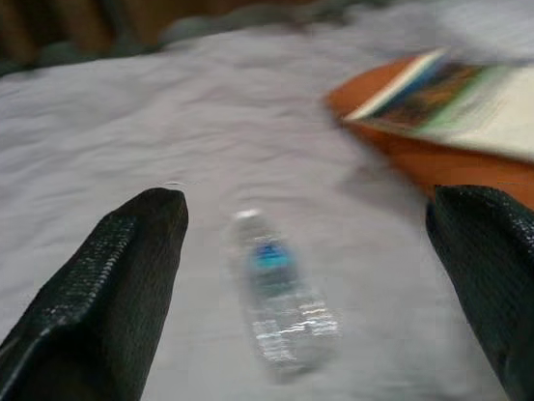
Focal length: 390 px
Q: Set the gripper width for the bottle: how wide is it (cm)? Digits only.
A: 8.0
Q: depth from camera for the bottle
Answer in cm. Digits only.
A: 41.4
